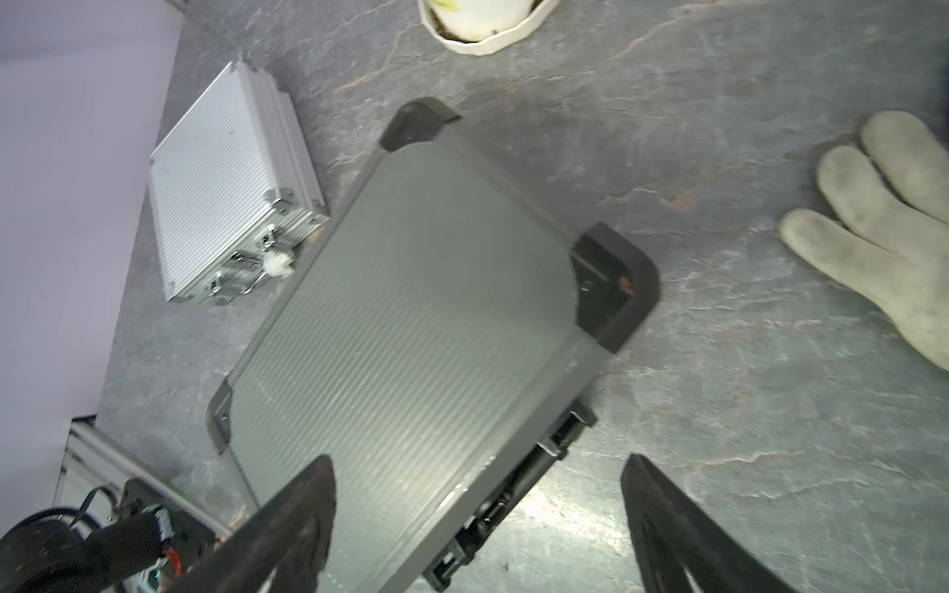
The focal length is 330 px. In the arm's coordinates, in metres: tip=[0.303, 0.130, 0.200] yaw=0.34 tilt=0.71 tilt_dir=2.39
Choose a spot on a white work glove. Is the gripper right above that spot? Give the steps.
White work glove: pixel (858, 260)
Spot straight below the gripper: (542, 415)
Error right in the image ≈ 0.178 m
Error up in the image ≈ 0.083 m
Image right, in the arm's axes = (cos(yaw), sin(yaw)) = (cos(0.34), sin(0.34)) = (0.943, 0.333)
Image up, in the arm's axes = (-sin(yaw), cos(yaw)) = (-0.333, 0.943)
Move = error right × image right + error up × image up = 0.178 × (0.943, 0.333) + 0.083 × (-0.333, 0.943) = (0.140, 0.138) m
Target = tip + move = (0.303, 0.130) + (0.140, 0.138) = (0.443, 0.268) m
Length of the move = √(0.140² + 0.138²) = 0.197 m
Lined up (within 0.02 m)? 0.197 ≥ 0.02, so no
